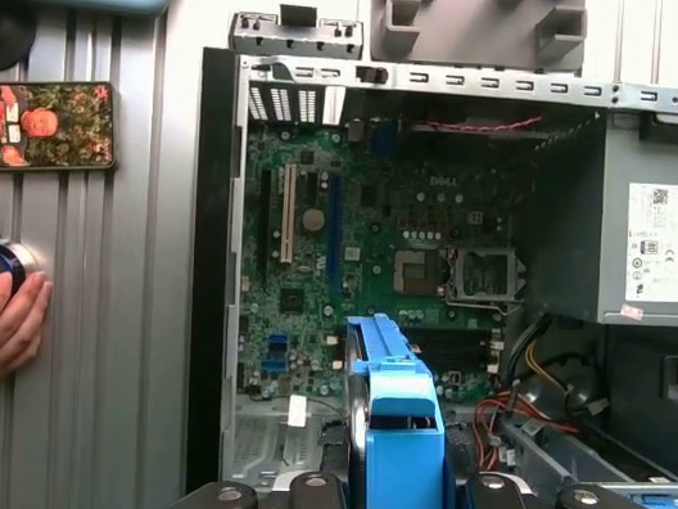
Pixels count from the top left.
(1) am i right that point [179, 368] is further from camera than the blue carrier at [398, 441]
Answer in JSON.
Solution: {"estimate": true}
(2) am i right that point [586, 481] is further from camera than point [215, 93]
Answer in JSON.
Solution: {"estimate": true}
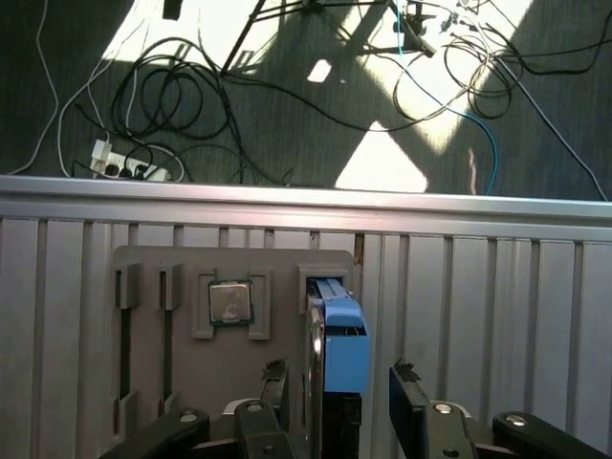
(3) am i right that the disk at [343, 345] is further from camera than point [64, 59]
Answer in JSON.
Solution: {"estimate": false}
(4) am i right that point [189, 105] is further from camera than point [29, 286]
Answer in JSON.
Solution: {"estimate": true}
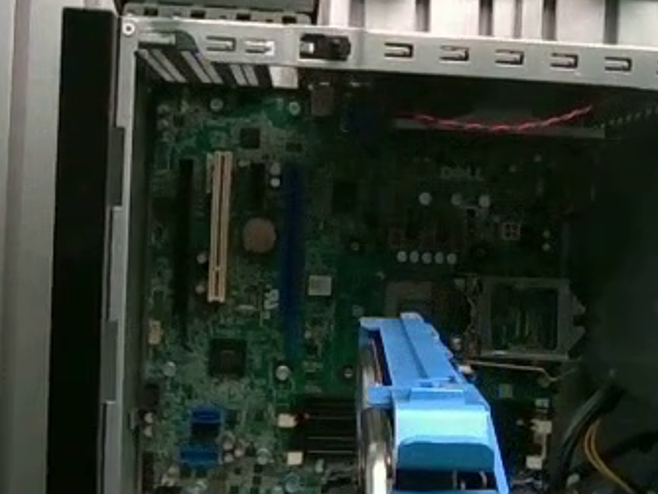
(5) am i right that point [513, 404] is further from camera than point [442, 77]
Answer in JSON.
Solution: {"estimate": true}
